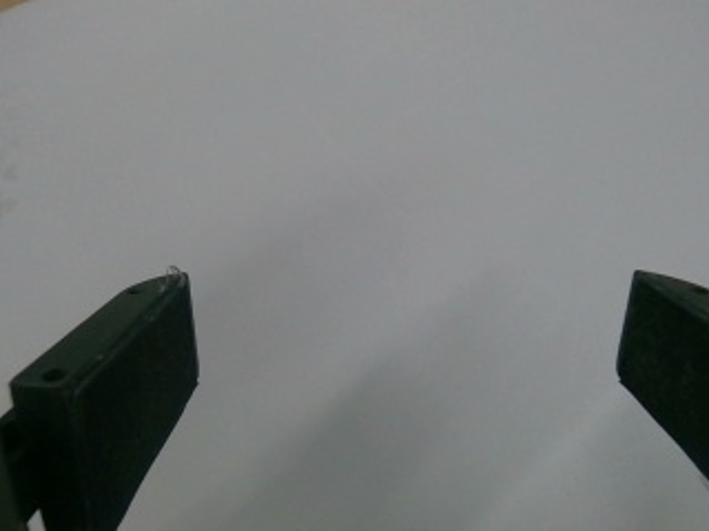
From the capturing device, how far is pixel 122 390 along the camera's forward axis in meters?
0.068

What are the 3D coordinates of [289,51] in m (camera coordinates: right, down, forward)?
(-0.035, -0.114, 0.256)

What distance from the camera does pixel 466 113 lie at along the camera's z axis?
21.7 centimetres

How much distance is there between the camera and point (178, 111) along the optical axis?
0.768 feet

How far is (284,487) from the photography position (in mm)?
135

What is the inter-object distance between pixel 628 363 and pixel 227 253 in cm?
13.8

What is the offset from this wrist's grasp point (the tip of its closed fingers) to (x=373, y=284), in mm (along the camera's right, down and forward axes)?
(-3, -1, 57)

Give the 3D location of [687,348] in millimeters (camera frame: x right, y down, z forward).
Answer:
(55, 14, 79)

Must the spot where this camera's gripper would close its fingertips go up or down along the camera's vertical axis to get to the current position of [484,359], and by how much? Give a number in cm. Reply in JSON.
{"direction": "down", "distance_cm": 2.2}

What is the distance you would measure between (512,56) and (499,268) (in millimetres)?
128

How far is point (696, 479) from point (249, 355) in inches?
5.24

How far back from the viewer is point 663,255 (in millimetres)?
167

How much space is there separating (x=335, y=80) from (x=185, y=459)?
0.183 m

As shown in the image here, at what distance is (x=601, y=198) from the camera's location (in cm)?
18.4

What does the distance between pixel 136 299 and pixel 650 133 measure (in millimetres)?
209

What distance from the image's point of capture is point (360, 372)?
15.2cm

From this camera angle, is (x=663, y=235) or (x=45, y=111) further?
(x=45, y=111)

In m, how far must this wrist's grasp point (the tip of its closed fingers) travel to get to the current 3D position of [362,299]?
0.054

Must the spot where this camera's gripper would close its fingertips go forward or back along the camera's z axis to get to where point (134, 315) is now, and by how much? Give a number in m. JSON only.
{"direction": "back", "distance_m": 0.038}

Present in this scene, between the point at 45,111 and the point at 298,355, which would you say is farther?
the point at 45,111

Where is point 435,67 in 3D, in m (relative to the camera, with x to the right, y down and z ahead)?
(0.040, -0.099, 0.238)

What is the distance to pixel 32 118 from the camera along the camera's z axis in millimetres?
241

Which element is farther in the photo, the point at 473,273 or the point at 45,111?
the point at 45,111

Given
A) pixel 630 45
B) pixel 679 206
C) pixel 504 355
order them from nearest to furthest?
1. pixel 504 355
2. pixel 679 206
3. pixel 630 45

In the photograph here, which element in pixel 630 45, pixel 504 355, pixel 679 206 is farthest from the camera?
pixel 630 45

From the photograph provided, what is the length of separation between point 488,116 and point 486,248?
0.074 m

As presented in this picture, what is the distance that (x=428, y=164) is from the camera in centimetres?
20.1
